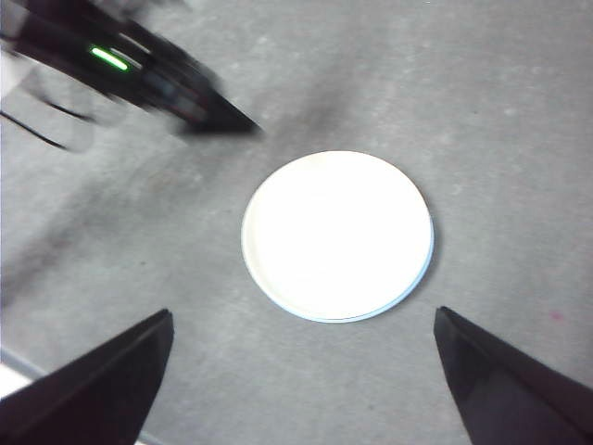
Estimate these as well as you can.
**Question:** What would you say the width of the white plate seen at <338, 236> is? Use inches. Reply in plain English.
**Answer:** The white plate seen at <338, 236> is roughly 8.4in across.

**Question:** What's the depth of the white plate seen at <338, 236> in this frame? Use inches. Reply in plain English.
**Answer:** The white plate seen at <338, 236> sits 18.8in from the camera.

